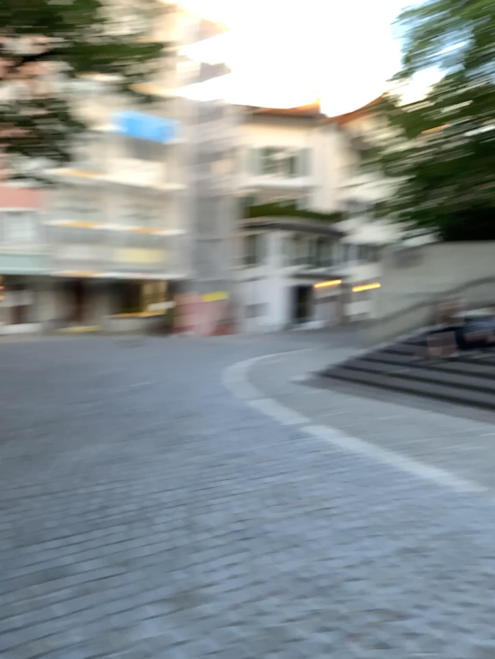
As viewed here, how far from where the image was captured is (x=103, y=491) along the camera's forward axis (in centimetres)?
420

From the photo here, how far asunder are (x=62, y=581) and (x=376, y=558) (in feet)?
5.78

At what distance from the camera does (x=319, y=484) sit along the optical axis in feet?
14.9

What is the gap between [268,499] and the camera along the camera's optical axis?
13.6ft

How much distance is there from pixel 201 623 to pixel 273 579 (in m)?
0.56

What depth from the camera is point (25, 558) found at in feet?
10.1

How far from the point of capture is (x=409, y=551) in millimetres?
3385

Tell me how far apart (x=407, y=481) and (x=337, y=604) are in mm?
2277

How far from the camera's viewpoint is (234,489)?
4348 millimetres

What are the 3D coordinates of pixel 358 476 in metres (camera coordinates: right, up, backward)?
(0.97, -1.34, -4.81)

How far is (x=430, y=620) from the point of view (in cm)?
261

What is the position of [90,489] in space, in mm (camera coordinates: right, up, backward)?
(-1199, -1282, -4242)

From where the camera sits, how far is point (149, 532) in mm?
3475

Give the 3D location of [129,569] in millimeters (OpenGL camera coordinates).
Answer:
(-636, -1335, -2988)

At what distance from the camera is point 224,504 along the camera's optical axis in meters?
4.02
